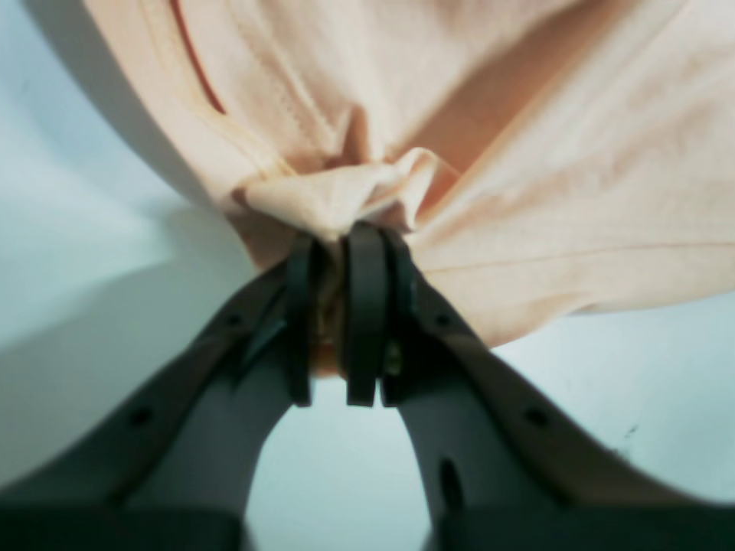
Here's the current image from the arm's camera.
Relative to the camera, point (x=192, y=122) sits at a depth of 10.3cm.
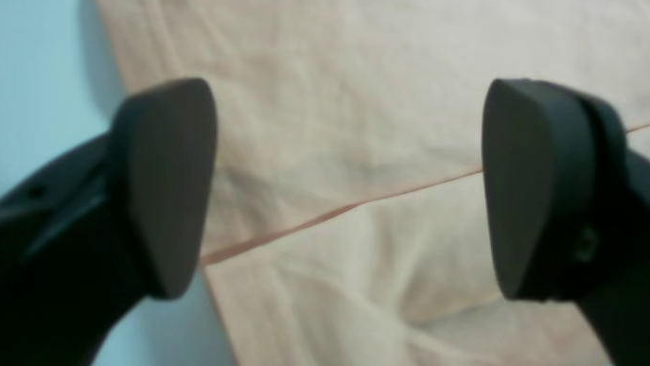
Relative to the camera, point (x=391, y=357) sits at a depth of 20.1cm.
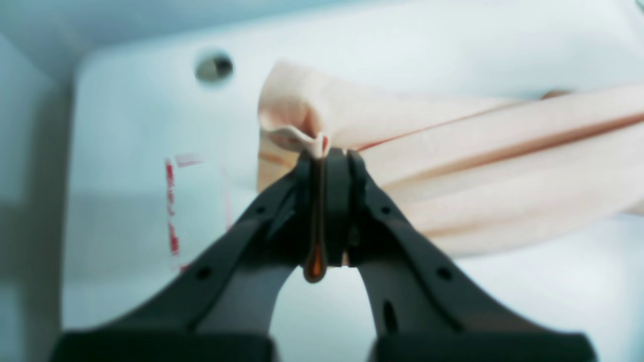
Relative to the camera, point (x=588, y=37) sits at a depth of 41.9cm.
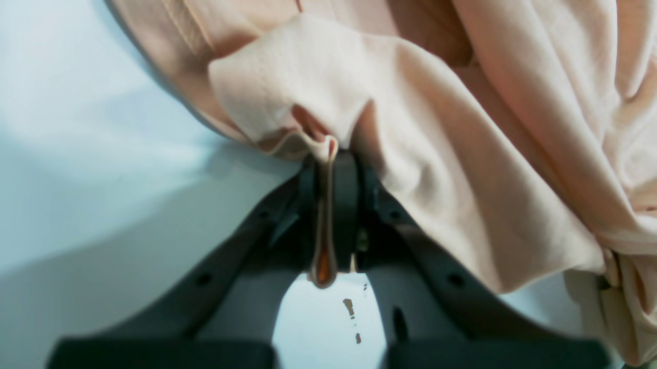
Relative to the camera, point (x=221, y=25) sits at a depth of 10.4cm.
